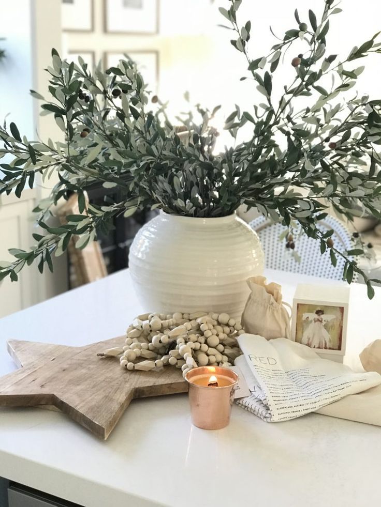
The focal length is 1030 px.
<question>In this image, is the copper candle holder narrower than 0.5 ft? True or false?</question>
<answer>true</answer>
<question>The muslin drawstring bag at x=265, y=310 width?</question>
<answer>approximately 0.3 ft</answer>
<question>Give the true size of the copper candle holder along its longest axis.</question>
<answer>approximately 0.3 ft</answer>
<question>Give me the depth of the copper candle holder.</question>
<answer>approximately 5.3 ft</answer>
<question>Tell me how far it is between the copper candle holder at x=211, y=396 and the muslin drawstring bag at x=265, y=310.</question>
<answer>approximately 0.9 ft</answer>
